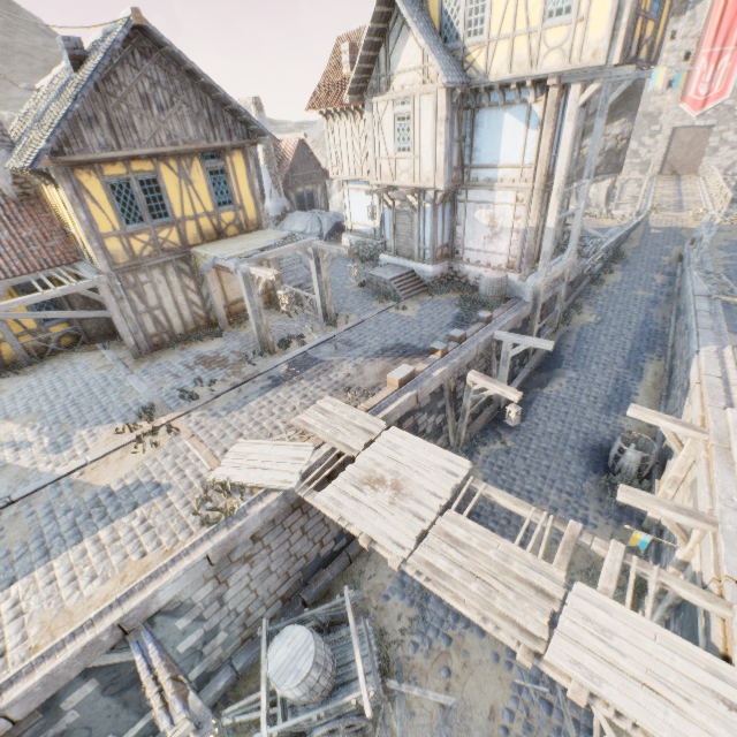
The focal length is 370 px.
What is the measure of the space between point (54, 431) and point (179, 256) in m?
6.43

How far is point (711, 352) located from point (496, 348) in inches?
227

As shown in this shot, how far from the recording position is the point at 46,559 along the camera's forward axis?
21.8 ft

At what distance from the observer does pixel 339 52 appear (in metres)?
17.7

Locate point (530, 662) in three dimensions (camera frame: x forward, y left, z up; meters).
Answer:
(4.69, -2.06, -3.75)

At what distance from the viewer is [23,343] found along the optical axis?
1258cm

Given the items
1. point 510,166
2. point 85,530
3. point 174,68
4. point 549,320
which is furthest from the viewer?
point 549,320

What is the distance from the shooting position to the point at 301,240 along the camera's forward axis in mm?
12820

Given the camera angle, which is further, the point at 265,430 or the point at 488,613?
the point at 265,430

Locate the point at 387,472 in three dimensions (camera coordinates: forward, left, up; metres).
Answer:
(7.36, -0.38, -2.08)

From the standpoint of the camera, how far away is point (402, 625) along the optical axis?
803 centimetres

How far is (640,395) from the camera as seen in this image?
13.6 metres

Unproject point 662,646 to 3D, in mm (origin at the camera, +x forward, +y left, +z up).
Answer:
(4680, -3736, -3532)

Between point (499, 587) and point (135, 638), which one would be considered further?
point (135, 638)

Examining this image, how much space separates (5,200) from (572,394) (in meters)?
21.1

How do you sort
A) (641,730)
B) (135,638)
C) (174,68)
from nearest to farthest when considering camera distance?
(641,730) → (135,638) → (174,68)

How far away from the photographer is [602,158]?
38.4m

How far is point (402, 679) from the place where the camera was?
7.41 m

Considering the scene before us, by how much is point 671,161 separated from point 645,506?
43181 millimetres

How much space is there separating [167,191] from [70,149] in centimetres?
251

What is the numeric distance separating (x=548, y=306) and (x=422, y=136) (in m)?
8.82

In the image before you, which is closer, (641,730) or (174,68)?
(641,730)

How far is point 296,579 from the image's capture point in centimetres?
845
